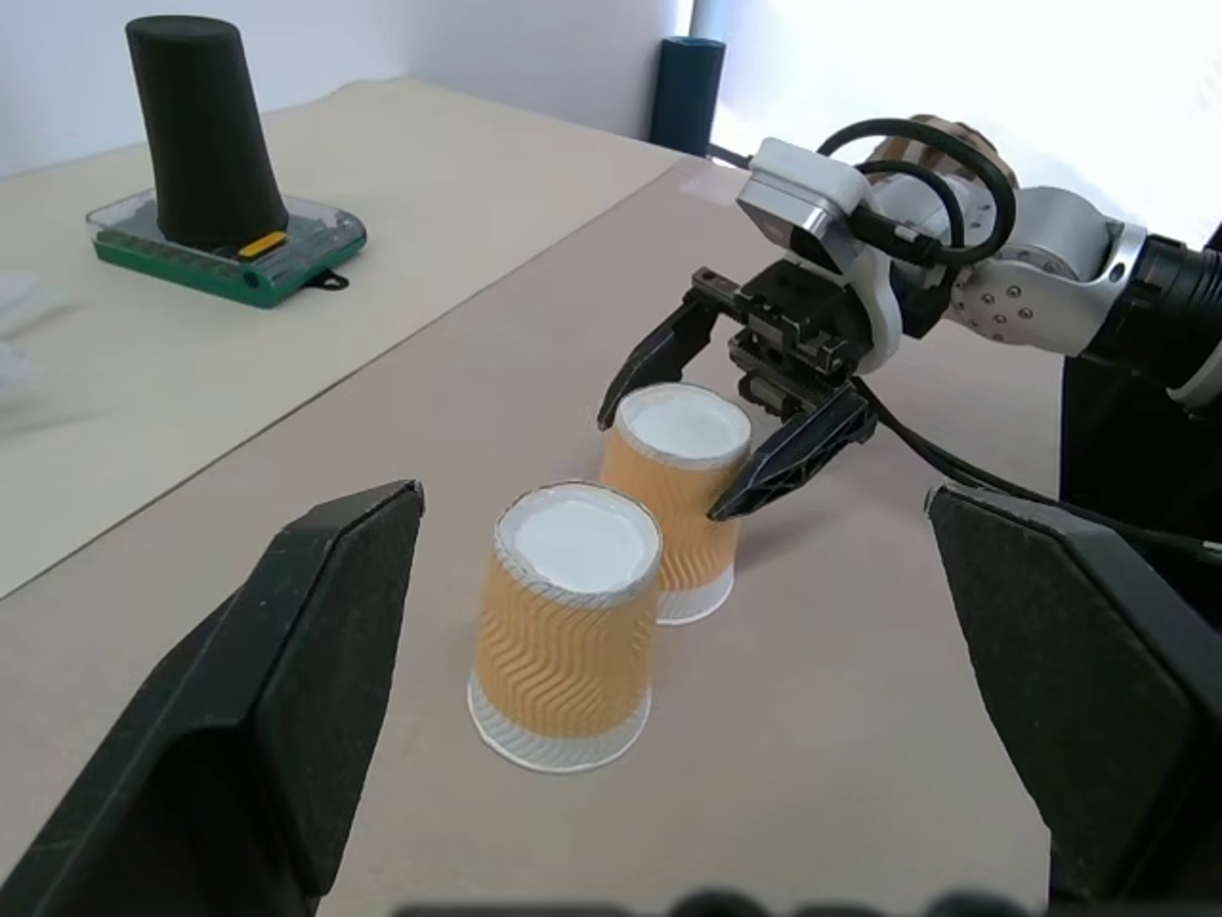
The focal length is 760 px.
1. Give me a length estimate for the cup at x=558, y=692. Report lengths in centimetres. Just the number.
10.1
